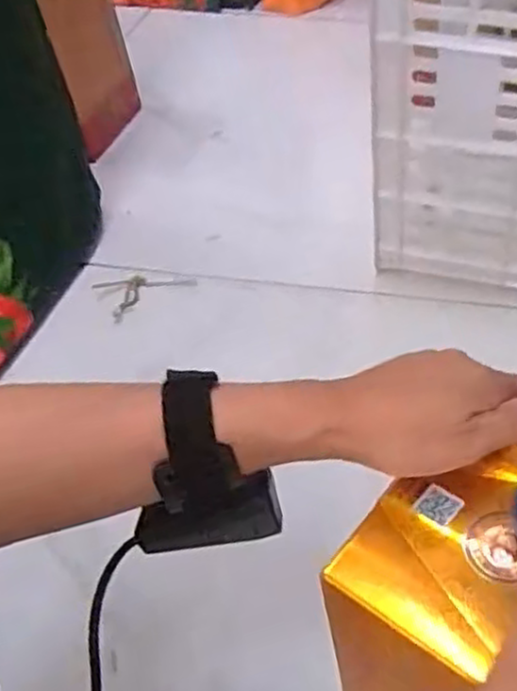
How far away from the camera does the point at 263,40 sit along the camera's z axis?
1.616 m

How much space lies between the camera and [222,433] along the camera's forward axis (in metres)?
0.331

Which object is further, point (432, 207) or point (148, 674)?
point (432, 207)

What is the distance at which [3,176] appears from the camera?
34.94 inches

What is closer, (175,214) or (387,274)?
(387,274)

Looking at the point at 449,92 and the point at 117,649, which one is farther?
the point at 449,92

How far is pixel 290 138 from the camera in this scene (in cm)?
124.0

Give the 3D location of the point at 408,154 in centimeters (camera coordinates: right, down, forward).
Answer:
(17.3, -21.7, 80.4)

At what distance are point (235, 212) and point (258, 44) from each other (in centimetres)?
67.9

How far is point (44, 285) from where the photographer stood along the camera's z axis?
94.5 centimetres

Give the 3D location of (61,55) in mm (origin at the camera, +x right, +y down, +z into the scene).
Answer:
(-276, -428, 1157)

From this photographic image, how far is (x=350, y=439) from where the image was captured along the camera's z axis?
0.332 metres

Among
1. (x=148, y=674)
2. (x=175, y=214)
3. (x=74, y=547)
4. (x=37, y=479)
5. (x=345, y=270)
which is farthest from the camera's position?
(x=175, y=214)

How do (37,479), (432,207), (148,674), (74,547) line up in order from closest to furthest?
(37,479)
(148,674)
(74,547)
(432,207)

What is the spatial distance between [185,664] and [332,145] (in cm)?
83.3

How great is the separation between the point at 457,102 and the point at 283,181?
0.440 meters

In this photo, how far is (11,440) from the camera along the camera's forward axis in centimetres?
32.0

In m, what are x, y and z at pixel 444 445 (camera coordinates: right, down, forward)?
(0.091, 0.048, 0.337)

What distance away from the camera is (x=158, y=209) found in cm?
112.8

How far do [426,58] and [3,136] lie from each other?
485 mm

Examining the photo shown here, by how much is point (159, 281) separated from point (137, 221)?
15.7 cm

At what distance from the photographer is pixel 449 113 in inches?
29.81

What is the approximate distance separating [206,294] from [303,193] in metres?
0.256
